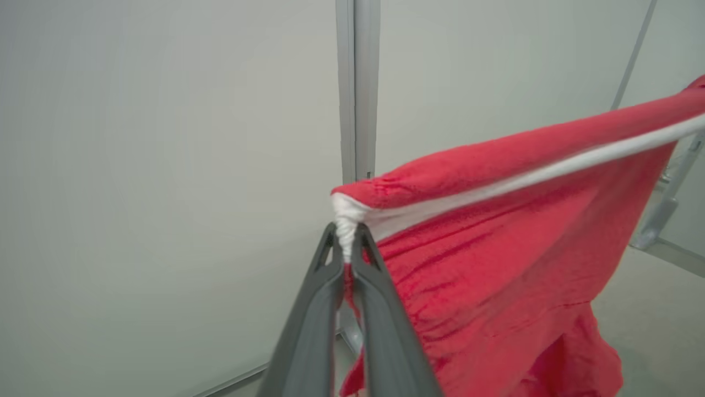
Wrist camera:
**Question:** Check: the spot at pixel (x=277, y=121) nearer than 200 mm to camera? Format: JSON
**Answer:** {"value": false}

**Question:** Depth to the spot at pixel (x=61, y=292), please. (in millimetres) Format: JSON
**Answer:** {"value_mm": 357}

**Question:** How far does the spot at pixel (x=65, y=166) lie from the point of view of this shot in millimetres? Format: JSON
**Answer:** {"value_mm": 305}

